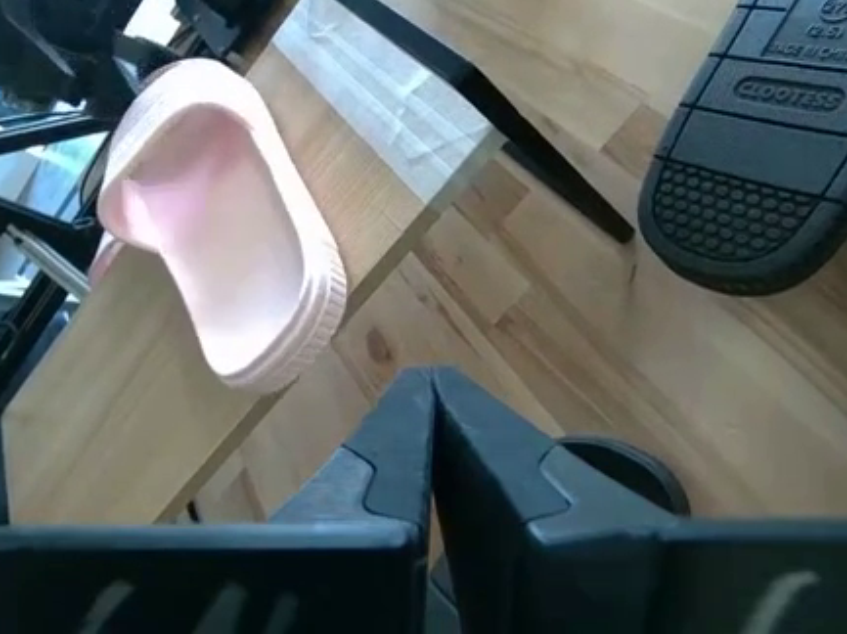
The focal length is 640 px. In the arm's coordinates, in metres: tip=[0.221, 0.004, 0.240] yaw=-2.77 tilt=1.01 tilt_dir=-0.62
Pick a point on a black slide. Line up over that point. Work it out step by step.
Black slide: pixel (846, 55)
Spot straight below the gripper: (764, 506)
Error right in the image ≈ 0.080 m
Error up in the image ≈ 0.160 m
Image right, in the arm's axes = (cos(yaw), sin(yaw)) = (cos(-2.77), sin(-2.77)) = (-0.932, -0.363)
Image up, in the arm's axes = (-sin(yaw), cos(yaw)) = (0.363, -0.932)
Move = error right * image right + error up * image up = 0.080 * (-0.932, -0.363) + 0.160 * (0.363, -0.932) = (-0.016, -0.178) m
Target = tip + move = (0.221, 0.004) + (-0.016, -0.178) = (0.205, -0.174) m
Distance to move = sqrt((-0.016)^2 + (-0.178)^2) = 0.179 m
Lined up already (within 0.02 m)? 0.179 >= 0.02, so no
